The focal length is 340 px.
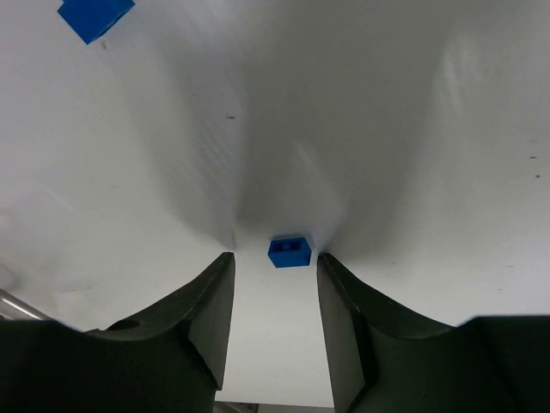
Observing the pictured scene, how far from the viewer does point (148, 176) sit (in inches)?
5.20

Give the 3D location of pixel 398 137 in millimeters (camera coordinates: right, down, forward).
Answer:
(34, -22, 99)

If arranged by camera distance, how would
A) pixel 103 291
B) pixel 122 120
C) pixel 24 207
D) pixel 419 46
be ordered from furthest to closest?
pixel 103 291 > pixel 24 207 > pixel 122 120 > pixel 419 46

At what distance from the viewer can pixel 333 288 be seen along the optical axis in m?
0.107

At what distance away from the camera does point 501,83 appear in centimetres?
8.3

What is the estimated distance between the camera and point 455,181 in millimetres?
106

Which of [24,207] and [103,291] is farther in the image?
[103,291]

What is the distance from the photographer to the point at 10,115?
123mm

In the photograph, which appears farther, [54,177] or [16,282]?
[16,282]

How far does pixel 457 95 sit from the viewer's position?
0.087 m

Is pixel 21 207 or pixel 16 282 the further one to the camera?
pixel 16 282

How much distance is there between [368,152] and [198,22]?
0.197 feet

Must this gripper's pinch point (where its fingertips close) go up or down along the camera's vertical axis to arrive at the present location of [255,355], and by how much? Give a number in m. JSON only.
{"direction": "down", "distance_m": 0.085}

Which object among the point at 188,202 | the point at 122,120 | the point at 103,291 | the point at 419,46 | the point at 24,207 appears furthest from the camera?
the point at 103,291

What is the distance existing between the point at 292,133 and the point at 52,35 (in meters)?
0.075

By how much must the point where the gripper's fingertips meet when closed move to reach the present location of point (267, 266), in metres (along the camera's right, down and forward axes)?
(-0.004, 0.005, 0.012)

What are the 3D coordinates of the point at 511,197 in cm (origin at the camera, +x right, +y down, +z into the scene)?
(7.3, -0.4, 10.6)

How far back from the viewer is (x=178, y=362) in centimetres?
6.5

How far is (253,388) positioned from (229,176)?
251 millimetres

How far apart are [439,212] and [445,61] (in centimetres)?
5.3

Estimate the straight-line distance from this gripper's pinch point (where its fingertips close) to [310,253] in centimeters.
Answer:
1.7

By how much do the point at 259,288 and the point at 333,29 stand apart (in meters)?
0.129

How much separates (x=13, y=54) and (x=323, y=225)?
4.61 inches

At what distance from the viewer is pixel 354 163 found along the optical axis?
0.109 metres

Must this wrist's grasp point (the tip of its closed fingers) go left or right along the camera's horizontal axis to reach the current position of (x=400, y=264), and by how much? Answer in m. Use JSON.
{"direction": "right", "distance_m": 0.053}

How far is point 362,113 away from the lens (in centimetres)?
9.6

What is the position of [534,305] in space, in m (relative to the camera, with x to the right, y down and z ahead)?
(0.108, 0.041, 0.143)
